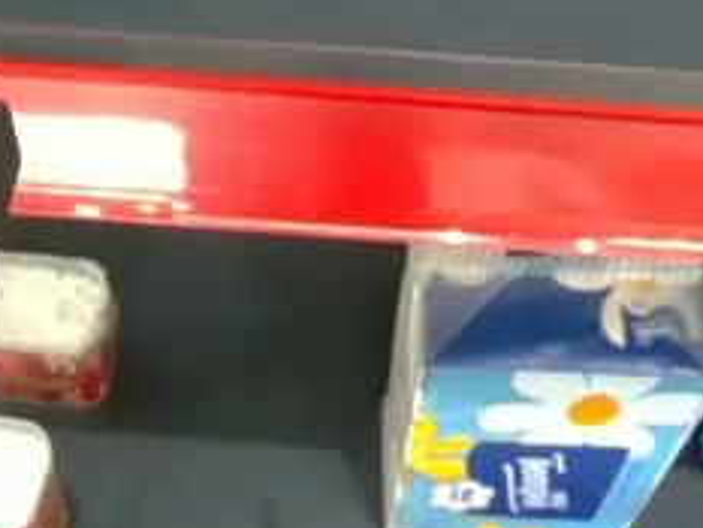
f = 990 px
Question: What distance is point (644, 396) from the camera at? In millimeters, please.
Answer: 472 mm.

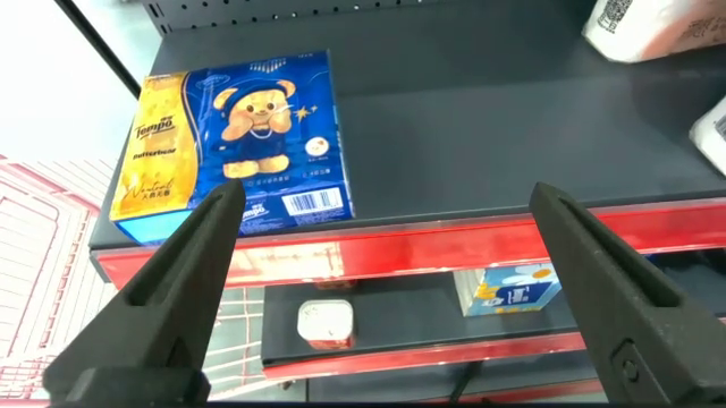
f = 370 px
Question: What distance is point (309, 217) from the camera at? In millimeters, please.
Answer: 270 mm.

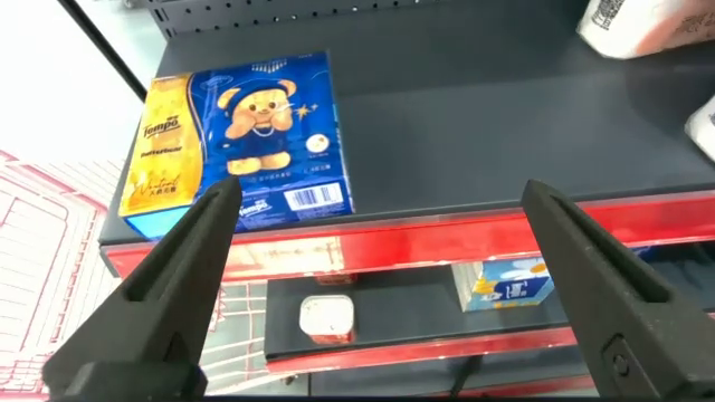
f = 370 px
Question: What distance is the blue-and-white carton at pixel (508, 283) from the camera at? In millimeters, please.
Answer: 560 mm.

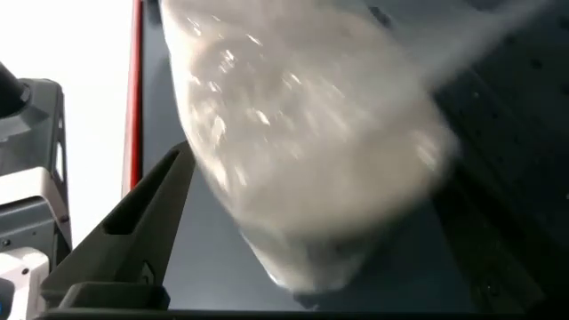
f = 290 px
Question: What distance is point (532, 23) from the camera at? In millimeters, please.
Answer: 178 mm.

